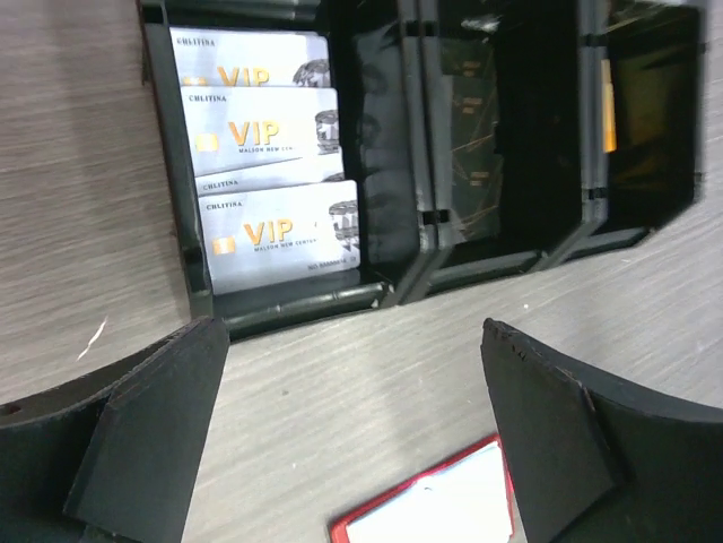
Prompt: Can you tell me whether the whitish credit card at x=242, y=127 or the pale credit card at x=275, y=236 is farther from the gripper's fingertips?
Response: The whitish credit card.

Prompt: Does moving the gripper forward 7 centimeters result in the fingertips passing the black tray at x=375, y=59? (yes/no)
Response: No.

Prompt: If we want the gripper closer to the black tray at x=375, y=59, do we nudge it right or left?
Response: Right.

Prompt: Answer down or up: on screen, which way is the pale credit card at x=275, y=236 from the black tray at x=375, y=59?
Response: Down.

